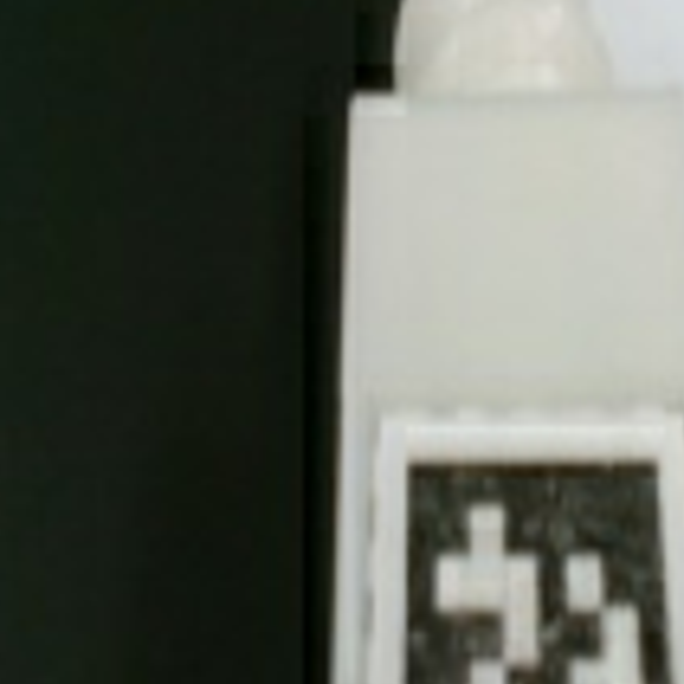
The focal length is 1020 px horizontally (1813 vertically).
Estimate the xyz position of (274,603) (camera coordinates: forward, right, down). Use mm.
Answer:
(110, -7, 16)

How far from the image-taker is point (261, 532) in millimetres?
113

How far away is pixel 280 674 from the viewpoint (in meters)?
0.107

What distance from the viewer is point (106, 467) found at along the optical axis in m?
0.116

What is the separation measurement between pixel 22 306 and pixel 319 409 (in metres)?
0.035

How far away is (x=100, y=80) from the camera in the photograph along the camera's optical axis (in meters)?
0.135

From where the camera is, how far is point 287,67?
0.136 meters

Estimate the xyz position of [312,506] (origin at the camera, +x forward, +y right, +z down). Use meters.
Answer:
(0.114, -0.003, 0.010)

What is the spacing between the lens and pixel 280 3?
0.140 m

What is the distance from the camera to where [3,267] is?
12.5 cm

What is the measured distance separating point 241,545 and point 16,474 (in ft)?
0.081

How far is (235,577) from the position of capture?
111 millimetres

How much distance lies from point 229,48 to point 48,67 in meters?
0.022

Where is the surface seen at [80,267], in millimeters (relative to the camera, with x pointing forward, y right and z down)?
(125, -30, -5)

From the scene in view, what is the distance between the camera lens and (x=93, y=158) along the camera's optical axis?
131 mm

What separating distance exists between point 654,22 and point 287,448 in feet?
0.207
